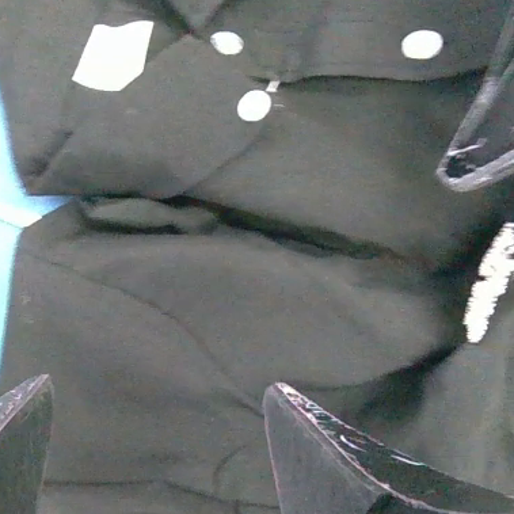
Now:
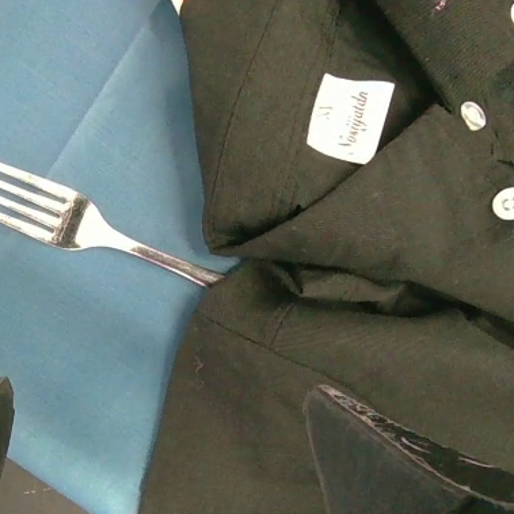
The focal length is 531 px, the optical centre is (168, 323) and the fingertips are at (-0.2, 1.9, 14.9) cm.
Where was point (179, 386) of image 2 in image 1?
[14, 324]
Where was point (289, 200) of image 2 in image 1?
[63, 127]
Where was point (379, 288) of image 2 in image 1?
[172, 210]
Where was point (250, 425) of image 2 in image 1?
[77, 354]
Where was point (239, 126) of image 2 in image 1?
[19, 72]
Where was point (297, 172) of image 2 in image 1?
[67, 103]
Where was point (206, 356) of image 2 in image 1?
[33, 291]
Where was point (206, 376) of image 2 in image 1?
[35, 310]
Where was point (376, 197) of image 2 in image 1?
[131, 114]
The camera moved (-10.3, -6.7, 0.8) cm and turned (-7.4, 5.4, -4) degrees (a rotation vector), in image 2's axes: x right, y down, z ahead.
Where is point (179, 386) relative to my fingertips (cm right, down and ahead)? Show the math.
Same point in image 1: (14, 324)
Lens distortion: small
With the camera's turn undone = (14, 324) rotated by (7.4, -5.4, 4) degrees = (-41, 241)
Shift in x = -41 - 179 = -220 px
Pixels from centre = -41 - 168 = -209 px
Depth = (focal length × move right - pixels from centre × move ahead) / shift = (531 × (-10.3) - (-209) × 0.8) / (-220) = (-5469.3 - (-167.2)) / (-220) = -5302.1 / (-220) = 24.1 cm
Right of the camera = (x - centre x) × depth / focal length = (179 - 168) × 24.1 / 531 = 0.5 cm
Down from the camera = (y - centre y) × depth / focal length = (386 - 323) × 24.1 / 531 = 2.9 cm
Offset = (right, down, depth) - fingertips = (0.5, 2.9, 24.1) - (-0.2, 1.9, 14.9) = (0.7, 1.0, 9.2) cm
Would the fingertips close on that exact spot? no
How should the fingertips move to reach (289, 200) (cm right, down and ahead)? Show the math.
Same point in image 1: (63, 127)
Lens distortion: small
With the camera's turn undone = (63, 127) rotated by (7.4, -5.4, 4) degrees = (19, 29)
Shift in x = 19 - 289 = -270 px
Pixels from centre = 19 - 168 = -149 px
Depth = (focal length × move right - pixels from centre × move ahead) / shift = (531 × (-10.3) - (-149) × 0.8) / (-270) = (-5469.3 - (-119.2)) / (-270) = -5350.1 / (-270) = 19.8 cm
Right of the camera = (x - centre x) × depth / focal length = (289 - 168) × 19.8 / 531 = 4.5 cm
Down from the camera = (y - centre y) × depth / focal length = (200 - 323) × 19.8 / 531 = -4.6 cm
Offset = (right, down, depth) - fingertips = (4.5, -4.6, 19.8) - (-0.2, 1.9, 14.9) = (4.7, -6.5, 4.9) cm
Would the fingertips close on that exact spot? no
